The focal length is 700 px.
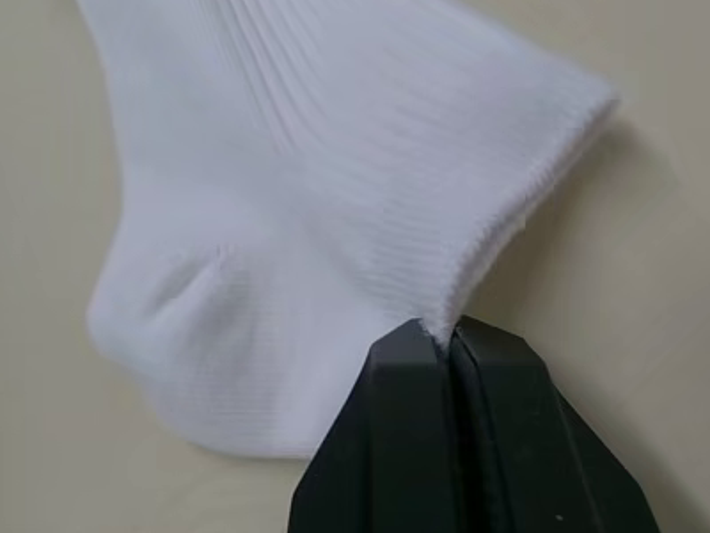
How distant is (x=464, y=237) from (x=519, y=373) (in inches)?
1.03

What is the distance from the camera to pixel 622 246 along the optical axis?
0.339 ft

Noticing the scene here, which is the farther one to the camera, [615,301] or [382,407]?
[615,301]

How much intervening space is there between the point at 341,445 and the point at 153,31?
11.8 centimetres

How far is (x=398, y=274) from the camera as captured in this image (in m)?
0.10

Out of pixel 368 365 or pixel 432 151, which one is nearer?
pixel 368 365

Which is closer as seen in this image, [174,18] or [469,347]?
[469,347]

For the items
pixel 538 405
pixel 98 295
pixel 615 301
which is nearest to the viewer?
pixel 538 405

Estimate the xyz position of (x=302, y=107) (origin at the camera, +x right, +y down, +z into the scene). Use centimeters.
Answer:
(-0.9, -2.8, 12.3)

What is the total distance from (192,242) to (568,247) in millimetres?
65

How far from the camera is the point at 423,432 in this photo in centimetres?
6.7

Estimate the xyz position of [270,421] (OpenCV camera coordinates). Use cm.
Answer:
(-1.3, 2.5, 11.1)

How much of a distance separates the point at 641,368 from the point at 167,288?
0.08 metres

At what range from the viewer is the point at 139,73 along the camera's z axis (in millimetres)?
154

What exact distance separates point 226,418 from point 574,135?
70mm

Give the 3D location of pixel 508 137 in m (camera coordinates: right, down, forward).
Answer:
(0.022, -0.018, 0.097)

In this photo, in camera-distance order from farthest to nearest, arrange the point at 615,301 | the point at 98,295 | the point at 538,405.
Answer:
the point at 98,295, the point at 615,301, the point at 538,405

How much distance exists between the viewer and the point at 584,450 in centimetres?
6.7

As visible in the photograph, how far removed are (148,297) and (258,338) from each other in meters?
0.02

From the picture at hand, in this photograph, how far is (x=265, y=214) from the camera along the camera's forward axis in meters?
0.12

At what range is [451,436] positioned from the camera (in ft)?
0.22

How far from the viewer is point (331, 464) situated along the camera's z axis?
0.07 metres

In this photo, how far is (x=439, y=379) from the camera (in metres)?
0.07
